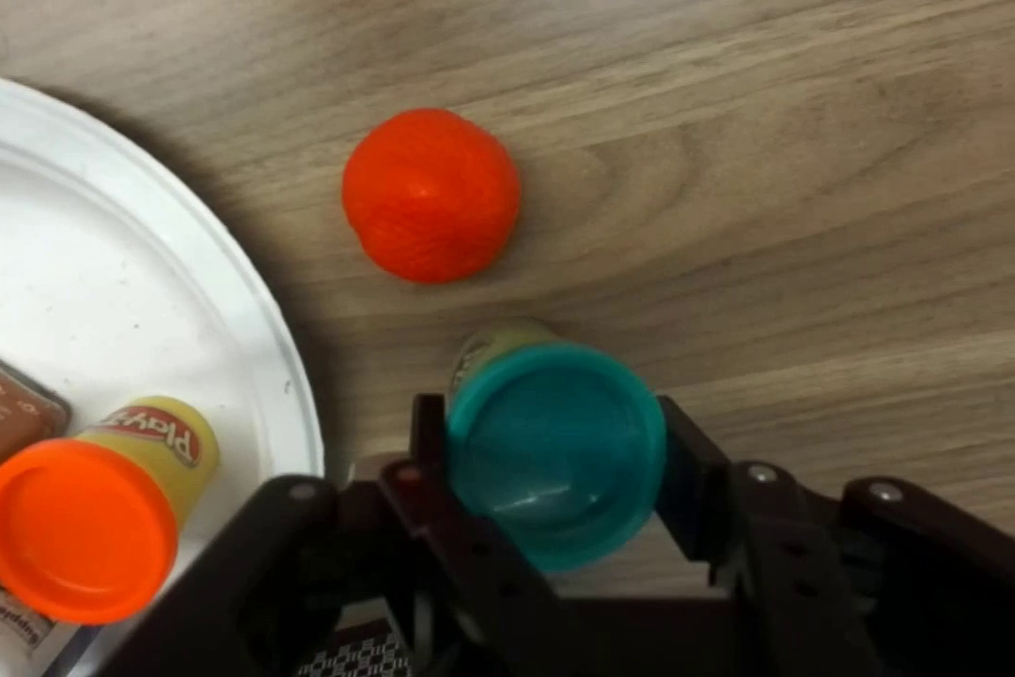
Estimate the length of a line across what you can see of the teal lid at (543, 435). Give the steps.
Actual span ≈ 4.8 cm
Edges: (475, 376), (644, 521)
Span in the image = √((644 - 475)² + (521 - 376)²) = 223 px
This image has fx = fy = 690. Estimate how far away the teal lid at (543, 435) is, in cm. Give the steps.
Depth = focal length × actual span / span in the image = 690 × 4.8 / 223 = 14.9 cm
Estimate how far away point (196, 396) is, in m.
0.223
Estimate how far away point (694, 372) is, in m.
0.211
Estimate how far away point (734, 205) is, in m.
0.195
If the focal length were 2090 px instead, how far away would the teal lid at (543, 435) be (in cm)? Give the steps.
Depth = focal length × actual span / span in the image = 2090 × 4.8 / 223 = 45.0 cm
